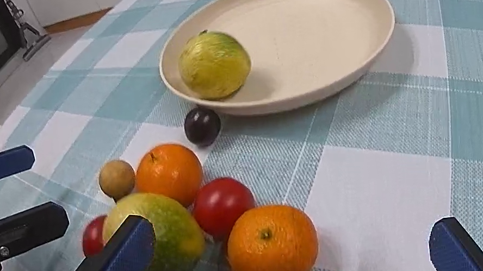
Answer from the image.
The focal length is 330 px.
Which way along the image's horizontal axis does the yellow-green fruit @ (215,63) need to go to meet the plate @ (311,33)? Select left or right.
A. left B. right
B
Which is it for the plate @ (311,33) to reach the red tomato @ (217,205): farther from the camera, or closer to it?
A. closer B. farther
A
Estimate the width of the yellow-green fruit @ (215,63): is it below 7 cm?
A. No B. Yes
B
Suppose the plate @ (311,33) doesn't move. Would the large green fruit @ (178,247) have to travel farther from the camera or closer to the camera to reach it?
A. farther B. closer
A
So in this shot, is the plate @ (311,33) right or left of the large green fruit @ (178,247)?
A. right B. left
A
